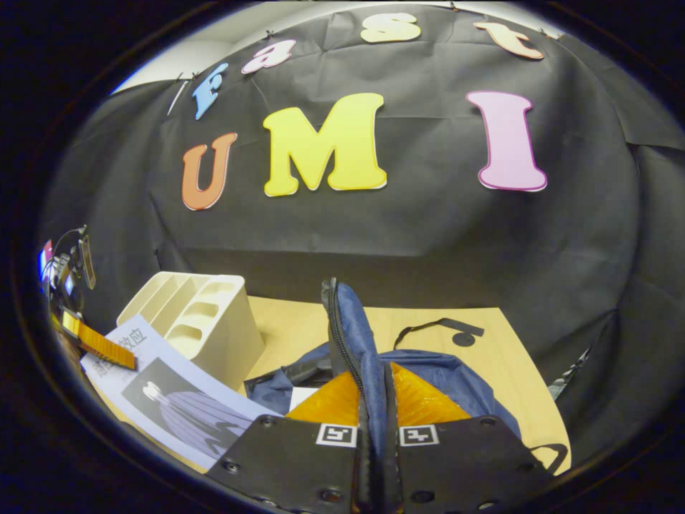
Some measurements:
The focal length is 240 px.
[request] Which of the surface at (426, 355) or the schoolbag at (357, 335) is the shorter distance from the camera?
[reply] The schoolbag at (357, 335).
[request] Which of the surface at (450, 168) or the surface at (316, 160) is the shorter distance from the camera?
[reply] The surface at (450, 168).
[request] Which of the surface at (358, 220) or the surface at (460, 353) is the shorter distance from the camera?
[reply] The surface at (460, 353).
[request] Which of the surface at (288, 389) or the surface at (217, 303) is the shorter distance from the camera?
[reply] The surface at (288, 389).
